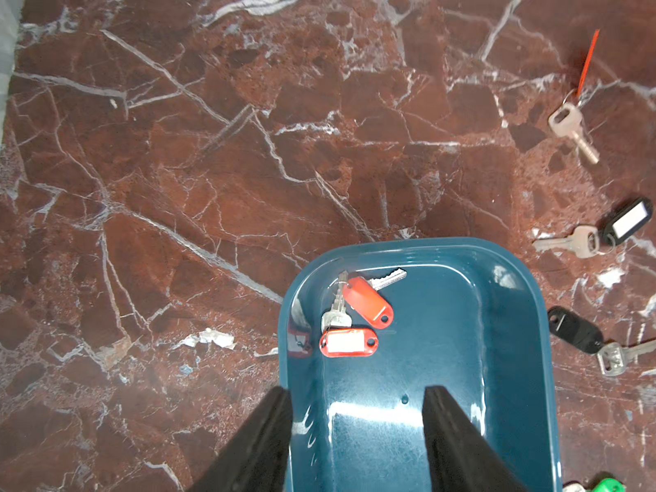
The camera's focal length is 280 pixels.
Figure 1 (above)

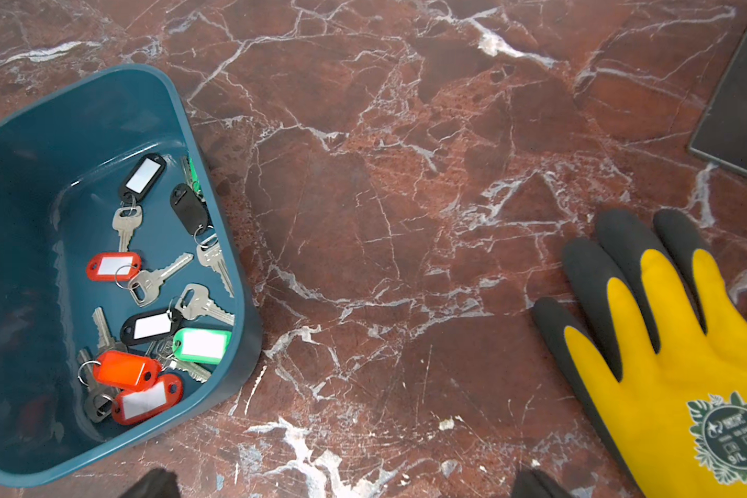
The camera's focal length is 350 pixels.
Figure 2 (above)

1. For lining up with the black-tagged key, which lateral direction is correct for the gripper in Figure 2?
left
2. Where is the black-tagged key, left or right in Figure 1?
right
